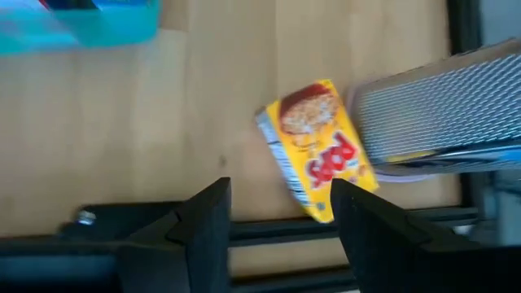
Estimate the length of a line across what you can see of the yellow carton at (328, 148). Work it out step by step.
True size ≈ 8.2 cm
Opposite edges: (282, 172), (356, 134)
Size in pixels = √((356 - 282)² + (172 - 134)²) = 83 px
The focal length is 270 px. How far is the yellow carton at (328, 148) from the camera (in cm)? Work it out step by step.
Distance from the camera = focal length · true size / size in pixels = 270 · 8.2 / 83 = 26.7 cm
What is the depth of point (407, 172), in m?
0.288
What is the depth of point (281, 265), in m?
0.271
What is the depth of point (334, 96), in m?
0.253
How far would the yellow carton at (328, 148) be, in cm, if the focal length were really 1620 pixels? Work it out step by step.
Distance from the camera = focal length · true size / size in pixels = 1620 · 8.2 / 83 = 160.0 cm
